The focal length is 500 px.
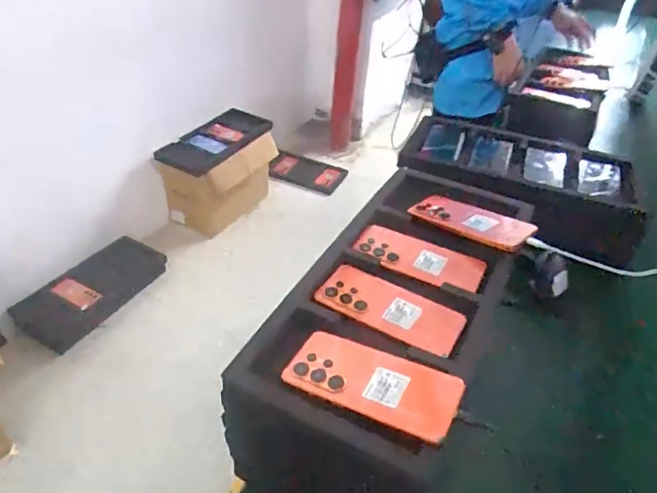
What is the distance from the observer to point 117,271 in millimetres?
1684

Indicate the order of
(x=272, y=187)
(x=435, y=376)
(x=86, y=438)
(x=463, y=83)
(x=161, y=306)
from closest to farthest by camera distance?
(x=435, y=376), (x=86, y=438), (x=463, y=83), (x=161, y=306), (x=272, y=187)

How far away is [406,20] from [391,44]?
0.532ft

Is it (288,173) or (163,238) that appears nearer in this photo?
(163,238)

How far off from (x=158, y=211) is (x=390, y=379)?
1594 millimetres

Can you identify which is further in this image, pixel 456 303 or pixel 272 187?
pixel 272 187

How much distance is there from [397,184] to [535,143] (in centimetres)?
51.9

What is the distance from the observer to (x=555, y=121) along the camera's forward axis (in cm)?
140.2

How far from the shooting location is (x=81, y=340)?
5.389 ft

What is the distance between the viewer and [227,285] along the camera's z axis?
1900mm

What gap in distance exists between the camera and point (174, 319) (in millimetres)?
1736

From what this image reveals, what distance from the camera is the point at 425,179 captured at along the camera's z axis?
2.627 ft

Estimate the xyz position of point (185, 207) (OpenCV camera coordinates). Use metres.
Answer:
(-0.562, -0.152, 1.948)

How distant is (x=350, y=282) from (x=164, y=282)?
1380mm

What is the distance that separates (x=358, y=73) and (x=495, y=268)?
7.116 ft

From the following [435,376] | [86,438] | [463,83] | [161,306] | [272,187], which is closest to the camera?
[435,376]

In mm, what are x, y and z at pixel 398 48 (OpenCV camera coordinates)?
(294, -835, 2096)

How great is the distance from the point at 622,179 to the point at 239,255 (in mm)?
1386

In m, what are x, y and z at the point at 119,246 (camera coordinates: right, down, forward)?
(-0.734, -0.001, 1.750)

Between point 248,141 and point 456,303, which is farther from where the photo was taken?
point 248,141

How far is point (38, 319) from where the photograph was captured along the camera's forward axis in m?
1.604

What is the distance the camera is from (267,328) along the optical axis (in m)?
0.542

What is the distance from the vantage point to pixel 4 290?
159.2 centimetres
